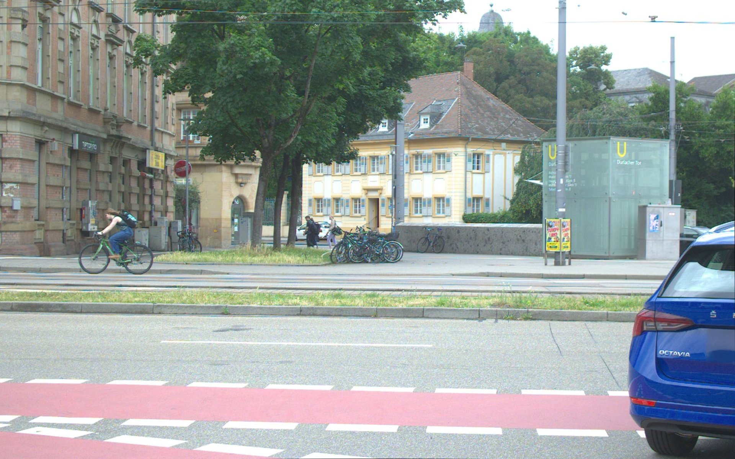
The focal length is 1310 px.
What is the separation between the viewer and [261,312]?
17249mm

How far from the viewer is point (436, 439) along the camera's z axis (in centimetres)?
868

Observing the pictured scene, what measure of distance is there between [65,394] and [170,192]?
46.1 m

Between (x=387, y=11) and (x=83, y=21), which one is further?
(x=83, y=21)

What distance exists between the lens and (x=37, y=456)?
7.91 meters

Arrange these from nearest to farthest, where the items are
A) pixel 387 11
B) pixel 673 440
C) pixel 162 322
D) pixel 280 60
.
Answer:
pixel 673 440 → pixel 162 322 → pixel 280 60 → pixel 387 11

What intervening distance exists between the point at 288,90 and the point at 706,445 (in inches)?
1272

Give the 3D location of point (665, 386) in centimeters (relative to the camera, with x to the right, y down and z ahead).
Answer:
(160, 86, 700)

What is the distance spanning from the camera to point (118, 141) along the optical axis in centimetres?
4732

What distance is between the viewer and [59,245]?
39875 mm

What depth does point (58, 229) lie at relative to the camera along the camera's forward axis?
39.9 m

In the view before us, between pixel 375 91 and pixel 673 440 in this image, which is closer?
pixel 673 440

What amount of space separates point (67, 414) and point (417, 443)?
8.91 feet

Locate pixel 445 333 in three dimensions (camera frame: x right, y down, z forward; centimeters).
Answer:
(93, 125, 1522)

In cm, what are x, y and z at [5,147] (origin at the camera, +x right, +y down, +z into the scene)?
(-1001, -214, 3647)

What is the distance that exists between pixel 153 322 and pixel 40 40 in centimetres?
2308

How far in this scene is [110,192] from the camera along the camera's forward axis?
153 feet

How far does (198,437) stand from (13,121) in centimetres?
2969

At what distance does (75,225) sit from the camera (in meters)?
41.4

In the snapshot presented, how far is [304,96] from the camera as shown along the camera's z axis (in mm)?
41926

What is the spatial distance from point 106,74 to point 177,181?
486 inches

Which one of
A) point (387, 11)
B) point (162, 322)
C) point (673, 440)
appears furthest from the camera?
point (387, 11)

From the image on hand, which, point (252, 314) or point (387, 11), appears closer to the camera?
point (252, 314)
